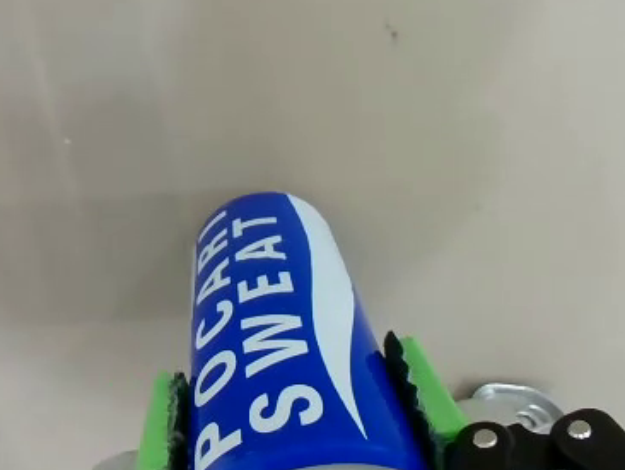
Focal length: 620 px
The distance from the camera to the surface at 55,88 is 19.2 cm.
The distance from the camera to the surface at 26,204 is 21.0 cm.
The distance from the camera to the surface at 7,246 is 21.7 cm.
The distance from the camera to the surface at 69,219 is 21.5 cm.
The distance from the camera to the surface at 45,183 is 20.7 cm.
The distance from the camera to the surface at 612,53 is 21.1 cm.
